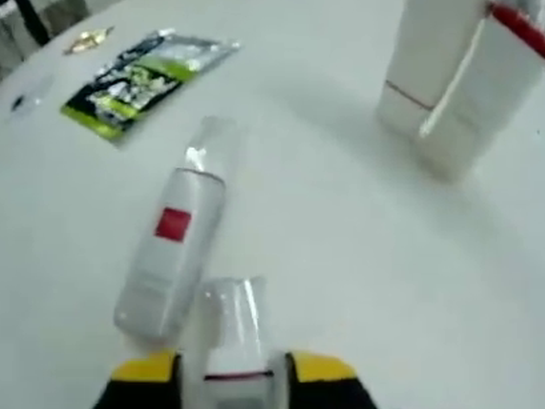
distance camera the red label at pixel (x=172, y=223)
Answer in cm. 11.8
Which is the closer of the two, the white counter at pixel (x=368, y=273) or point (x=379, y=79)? white counter at pixel (x=368, y=273)
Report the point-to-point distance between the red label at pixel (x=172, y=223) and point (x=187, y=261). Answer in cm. 1.8
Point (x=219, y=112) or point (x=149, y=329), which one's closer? point (x=149, y=329)
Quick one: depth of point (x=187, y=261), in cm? 11.5
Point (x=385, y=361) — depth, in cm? 12.6
